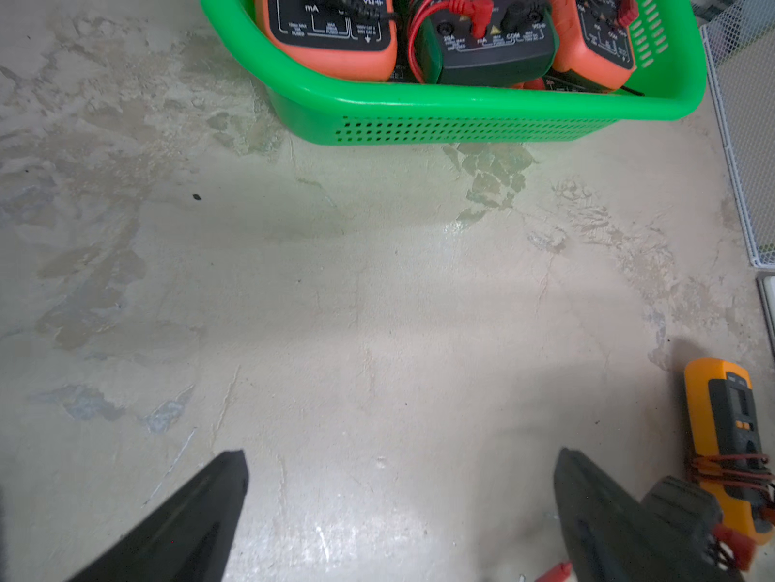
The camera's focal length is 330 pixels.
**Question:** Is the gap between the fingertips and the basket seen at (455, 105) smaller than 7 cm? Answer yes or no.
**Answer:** No

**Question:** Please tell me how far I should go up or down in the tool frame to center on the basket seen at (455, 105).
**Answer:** 8.9 cm up

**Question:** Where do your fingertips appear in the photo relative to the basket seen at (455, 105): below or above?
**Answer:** Below

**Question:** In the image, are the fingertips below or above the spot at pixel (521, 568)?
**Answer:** Above

